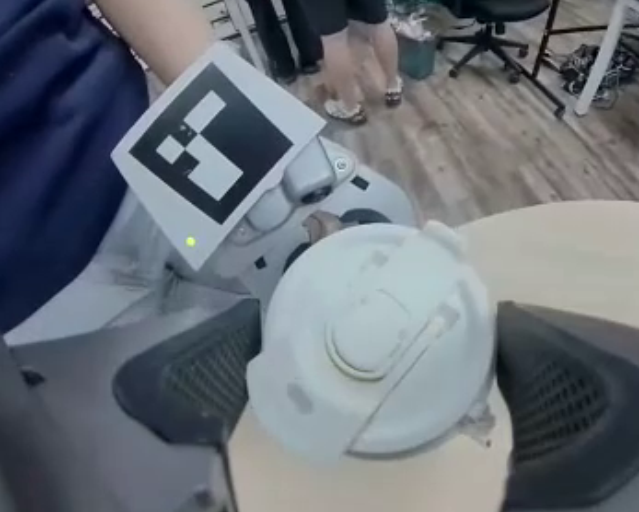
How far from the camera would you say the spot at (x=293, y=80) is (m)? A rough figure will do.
roughly 1.58 m
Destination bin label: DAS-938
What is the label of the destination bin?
The destination bin label is DAS-938.
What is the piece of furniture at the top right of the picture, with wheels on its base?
It is a black office chair.
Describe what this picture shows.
Two dark gripper fingers are on either side of a round white object above a pale tabletop, with a black-and-white marker, people's legs and a wood-look floor beyond.
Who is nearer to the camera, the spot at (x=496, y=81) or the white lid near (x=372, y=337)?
the white lid near (x=372, y=337)
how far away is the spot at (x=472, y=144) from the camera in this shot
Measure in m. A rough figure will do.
roughly 1.10 m
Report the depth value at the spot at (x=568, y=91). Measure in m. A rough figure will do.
roughly 1.02 m
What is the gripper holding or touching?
A round white lid-like object
